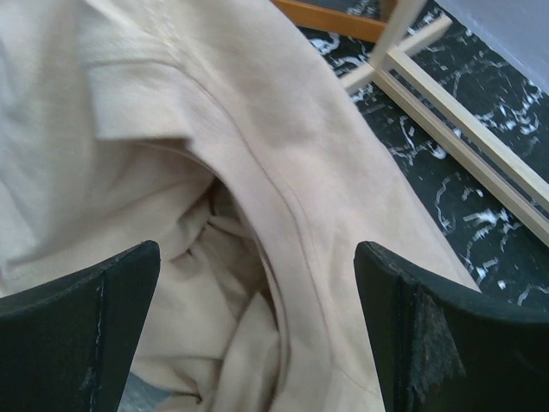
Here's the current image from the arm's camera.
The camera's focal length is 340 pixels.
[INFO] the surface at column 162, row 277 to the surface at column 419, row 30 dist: 0.381 m
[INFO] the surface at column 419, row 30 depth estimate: 0.385 m
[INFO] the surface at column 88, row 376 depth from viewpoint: 0.090 m
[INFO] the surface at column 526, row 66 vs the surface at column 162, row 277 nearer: the surface at column 162, row 277
